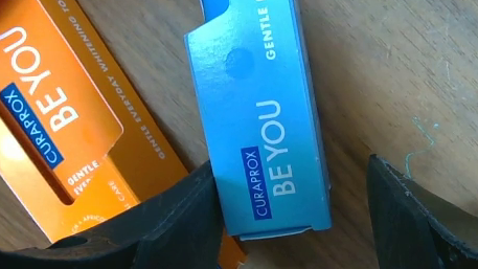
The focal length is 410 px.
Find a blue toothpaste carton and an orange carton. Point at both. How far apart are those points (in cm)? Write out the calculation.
Blue toothpaste carton: at (248, 60), depth ≈ 11.8 cm
Orange carton: at (48, 105), depth ≈ 13.7 cm
Offset in the image plane ≈ 7.1 cm
Depth offset = 13.7 − 11.8 = 1.9 cm
Distance = √(offset in the image plane² + depth offset²) = √(7.1² + 1.9²) = 7.3 cm
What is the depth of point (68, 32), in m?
0.14
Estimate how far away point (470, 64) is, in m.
0.14
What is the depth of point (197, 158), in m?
0.16
